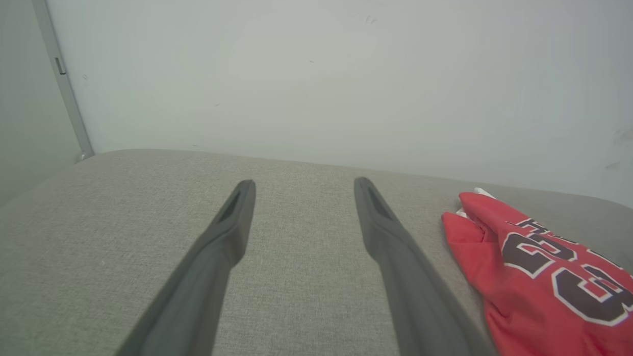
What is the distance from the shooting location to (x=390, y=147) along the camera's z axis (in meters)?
0.61

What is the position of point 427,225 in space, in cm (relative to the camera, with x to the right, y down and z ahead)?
(14.2, 6.1, 32.4)

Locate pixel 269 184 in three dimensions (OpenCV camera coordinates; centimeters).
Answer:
(-7.0, 0.9, 36.7)

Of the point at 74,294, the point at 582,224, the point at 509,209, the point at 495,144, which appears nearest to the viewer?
the point at 74,294

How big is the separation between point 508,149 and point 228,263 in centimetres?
75.4

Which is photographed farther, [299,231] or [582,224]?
[582,224]

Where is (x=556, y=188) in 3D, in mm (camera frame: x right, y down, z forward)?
(679, 32, 682)

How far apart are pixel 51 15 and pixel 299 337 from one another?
755mm

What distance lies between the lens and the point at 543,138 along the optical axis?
1.982ft

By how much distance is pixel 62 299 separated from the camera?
194 millimetres

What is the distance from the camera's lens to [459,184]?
1.488ft

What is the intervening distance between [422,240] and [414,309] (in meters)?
0.26

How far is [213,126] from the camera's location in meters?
0.59

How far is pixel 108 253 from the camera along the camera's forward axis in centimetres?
23.5

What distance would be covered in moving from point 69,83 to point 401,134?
777 mm

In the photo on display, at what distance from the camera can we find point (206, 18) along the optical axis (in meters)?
0.48

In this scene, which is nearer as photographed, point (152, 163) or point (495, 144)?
point (152, 163)

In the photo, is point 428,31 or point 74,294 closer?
point 74,294

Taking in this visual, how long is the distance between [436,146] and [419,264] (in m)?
0.62

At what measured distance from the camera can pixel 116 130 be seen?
0.60m

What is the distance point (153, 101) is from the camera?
1.845ft

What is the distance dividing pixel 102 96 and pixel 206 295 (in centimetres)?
71.6

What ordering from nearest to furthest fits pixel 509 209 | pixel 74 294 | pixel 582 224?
1. pixel 74 294
2. pixel 509 209
3. pixel 582 224
